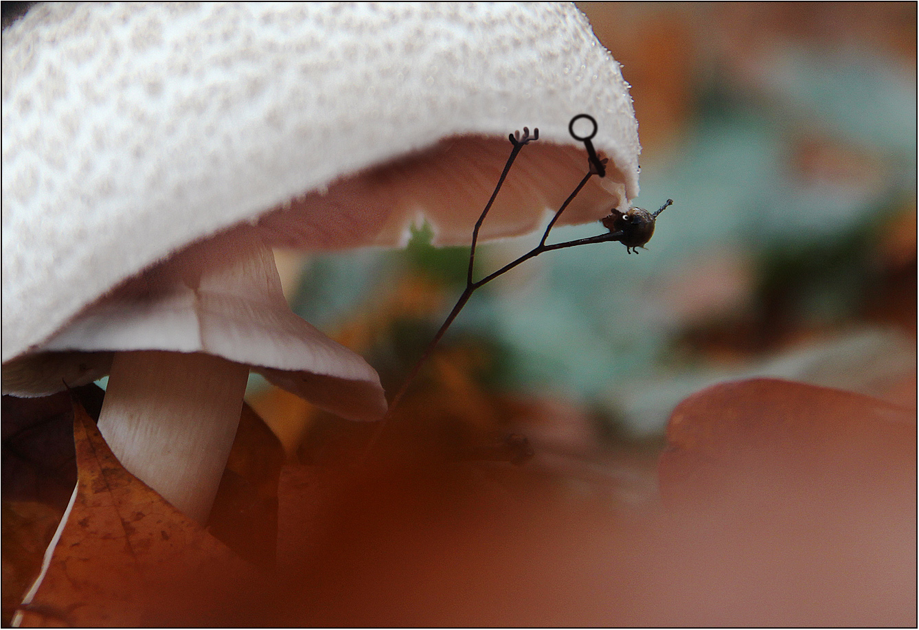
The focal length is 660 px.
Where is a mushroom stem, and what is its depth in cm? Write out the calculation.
Location: (174, 422)
Endpoints: (159, 352), (200, 521)
Size in the image = sqrt((200 - 159)^2 + (521 - 352)^2) = 174 px
Real size: about 1.9 cm
Distance = focal length * real size / size in the image = 660 * 1.9 / 174 = 7.2 cm
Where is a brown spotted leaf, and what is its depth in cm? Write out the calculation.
Location: (128, 554)
Endpoints: (70, 511), (224, 620)
Size in the image = sqrt((224 - 70)^2 + (620 - 511)^2) = 189 px
Real size: about 1.7 cm
Distance = focal length * real size / size in the image = 660 * 1.7 / 189 = 5.9 cm
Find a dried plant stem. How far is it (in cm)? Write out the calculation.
Location: (496, 273)
Endpoints: (367, 450), (593, 168)
Size in the image = sqrt((593 - 367)^2 + (450 - 168)^2) = 361 px
Real size: about 4.3 cm
Distance = focal length * real size / size in the image = 660 * 4.3 / 361 = 7.9 cm
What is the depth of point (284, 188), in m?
0.049
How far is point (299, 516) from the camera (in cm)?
7.0
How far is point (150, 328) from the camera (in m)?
0.059
